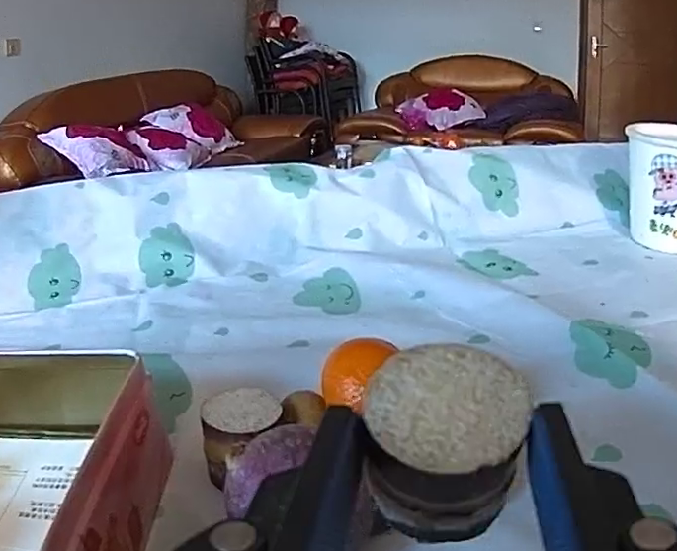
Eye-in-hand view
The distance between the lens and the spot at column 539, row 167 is 20.6 inches.
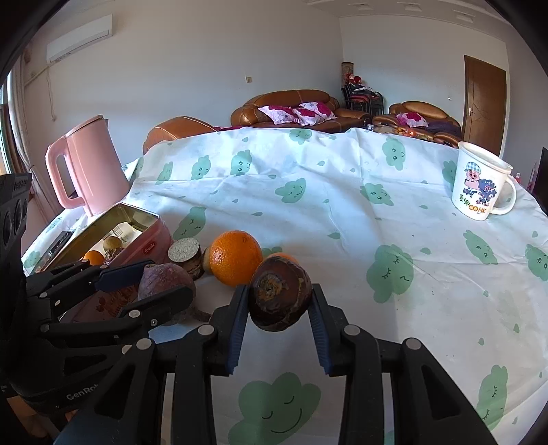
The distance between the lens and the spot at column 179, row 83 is 69.5 inches.
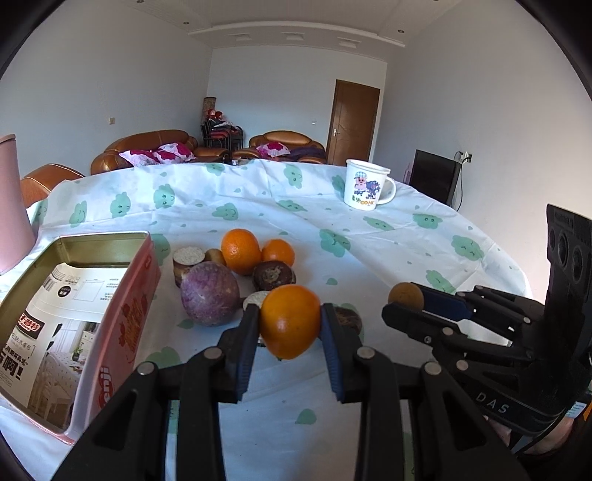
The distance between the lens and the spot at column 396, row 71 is 104.4 inches.
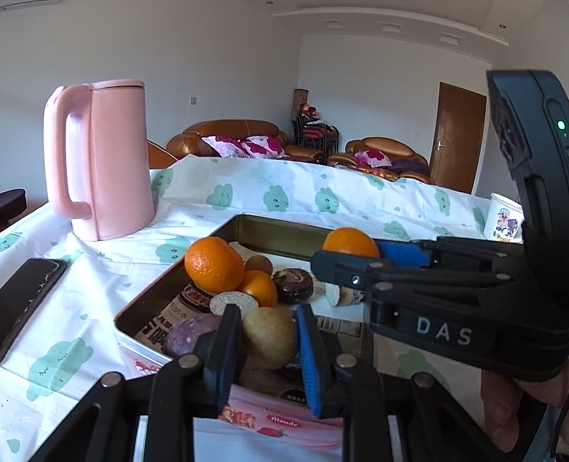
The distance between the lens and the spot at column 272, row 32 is 130.5 inches.
